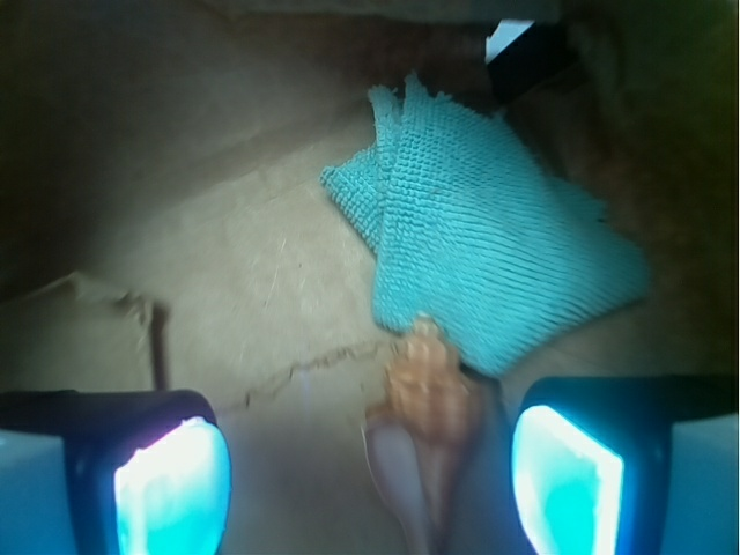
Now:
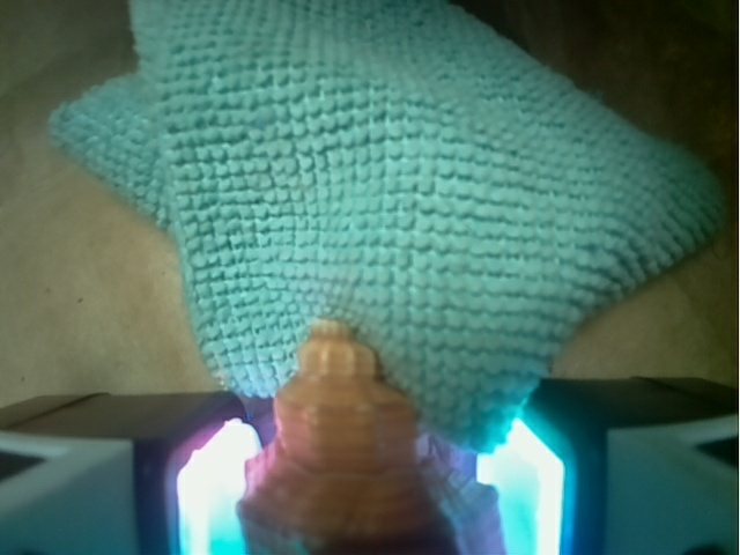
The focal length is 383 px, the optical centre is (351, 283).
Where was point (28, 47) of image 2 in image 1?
[254, 113]
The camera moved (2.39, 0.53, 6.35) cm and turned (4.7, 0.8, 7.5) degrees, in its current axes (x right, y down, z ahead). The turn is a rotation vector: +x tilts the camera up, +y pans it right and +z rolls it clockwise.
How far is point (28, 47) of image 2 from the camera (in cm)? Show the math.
Same point in image 1: (254, 113)
Lens distortion: too large to triangulate
Depth: about 6.8 cm
